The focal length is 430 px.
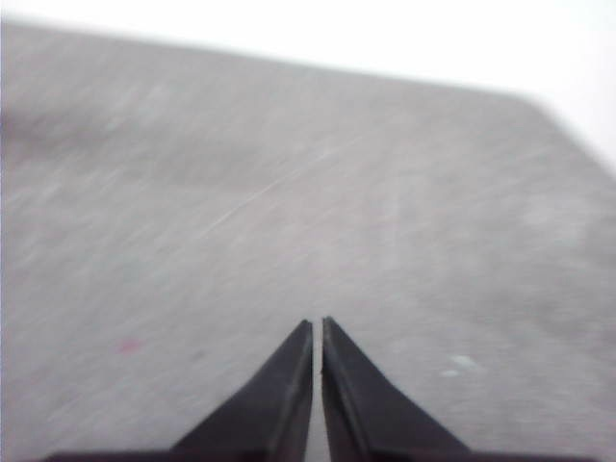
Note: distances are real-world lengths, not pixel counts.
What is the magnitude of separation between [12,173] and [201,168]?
14.5 centimetres

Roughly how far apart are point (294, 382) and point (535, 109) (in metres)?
0.71

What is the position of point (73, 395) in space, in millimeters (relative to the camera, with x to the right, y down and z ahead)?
(-117, 80, 210)

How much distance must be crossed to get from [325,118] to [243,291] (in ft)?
1.01

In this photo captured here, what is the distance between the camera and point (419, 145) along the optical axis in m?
0.51

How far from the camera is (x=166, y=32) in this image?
63.5 centimetres

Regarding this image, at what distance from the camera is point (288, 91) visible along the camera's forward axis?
0.58m

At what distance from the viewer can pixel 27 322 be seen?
0.783 feet

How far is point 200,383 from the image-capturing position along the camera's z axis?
8.87 inches

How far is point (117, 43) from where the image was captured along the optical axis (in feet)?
2.06

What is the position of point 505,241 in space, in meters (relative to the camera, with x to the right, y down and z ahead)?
(0.161, 0.010, 0.373)

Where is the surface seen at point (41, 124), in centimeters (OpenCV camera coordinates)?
(-26.0, -9.9, 41.3)

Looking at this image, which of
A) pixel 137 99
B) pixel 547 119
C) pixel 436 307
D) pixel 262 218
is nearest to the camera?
pixel 436 307

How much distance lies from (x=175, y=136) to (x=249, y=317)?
0.24 m

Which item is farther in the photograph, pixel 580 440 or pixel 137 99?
pixel 137 99

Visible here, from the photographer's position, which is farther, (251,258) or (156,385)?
(251,258)

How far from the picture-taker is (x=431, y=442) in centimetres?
6.9

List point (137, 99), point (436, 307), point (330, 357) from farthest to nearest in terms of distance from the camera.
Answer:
point (137, 99) → point (436, 307) → point (330, 357)

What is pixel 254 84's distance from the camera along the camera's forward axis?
58.5 centimetres

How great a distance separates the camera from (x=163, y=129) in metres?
0.44

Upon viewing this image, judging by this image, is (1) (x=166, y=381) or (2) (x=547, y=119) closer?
(1) (x=166, y=381)

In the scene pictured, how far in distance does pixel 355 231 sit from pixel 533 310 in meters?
0.14

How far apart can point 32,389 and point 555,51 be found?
74.7cm
